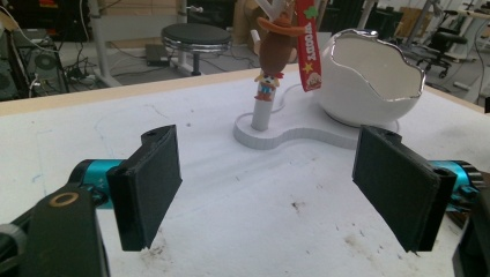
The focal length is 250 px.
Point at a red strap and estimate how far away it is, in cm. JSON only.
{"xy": [309, 53], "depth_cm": 23.0}
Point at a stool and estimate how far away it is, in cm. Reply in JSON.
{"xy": [197, 38], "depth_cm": 103.0}
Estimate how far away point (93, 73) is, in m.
1.67
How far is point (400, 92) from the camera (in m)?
0.33
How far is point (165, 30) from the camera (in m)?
1.07
